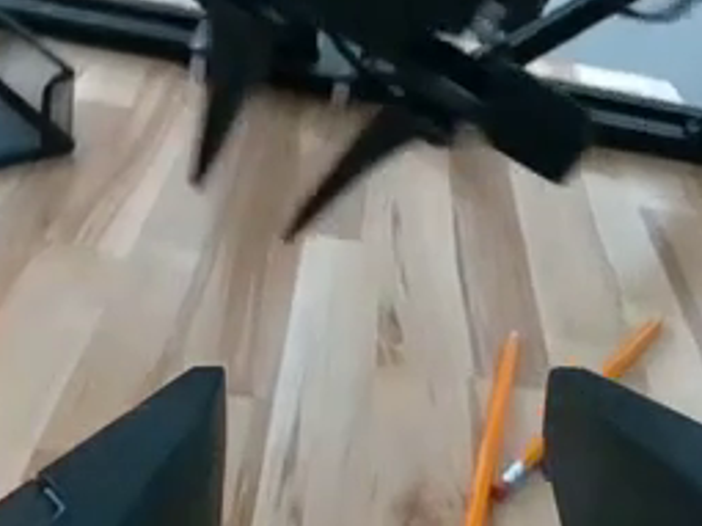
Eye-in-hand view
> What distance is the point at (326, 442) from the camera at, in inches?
~15.0 in
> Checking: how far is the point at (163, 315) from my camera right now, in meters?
~0.429 m
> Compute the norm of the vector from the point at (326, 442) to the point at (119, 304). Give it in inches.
~5.0 in
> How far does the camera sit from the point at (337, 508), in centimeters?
~35.3 cm
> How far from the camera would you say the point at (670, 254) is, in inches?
~22.7 in
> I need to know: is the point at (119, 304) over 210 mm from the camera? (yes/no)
yes
